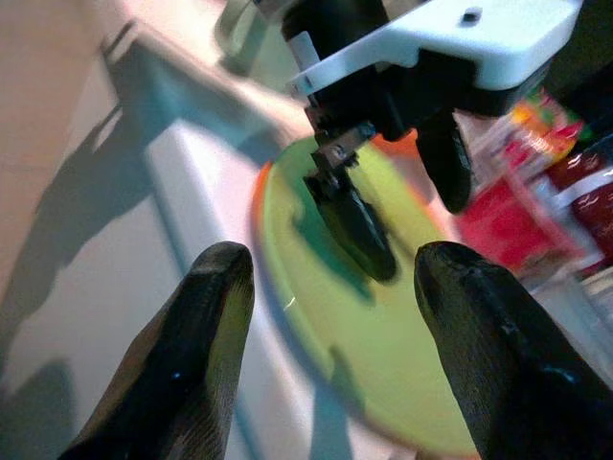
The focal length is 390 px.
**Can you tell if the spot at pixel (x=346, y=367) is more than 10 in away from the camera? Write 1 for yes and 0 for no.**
0

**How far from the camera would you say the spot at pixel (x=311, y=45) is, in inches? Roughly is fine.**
7

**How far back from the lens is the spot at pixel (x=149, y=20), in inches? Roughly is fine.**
10

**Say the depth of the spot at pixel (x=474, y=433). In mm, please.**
72

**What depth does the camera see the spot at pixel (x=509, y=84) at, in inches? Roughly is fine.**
5

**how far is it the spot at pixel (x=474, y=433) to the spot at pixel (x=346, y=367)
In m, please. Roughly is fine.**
0.11

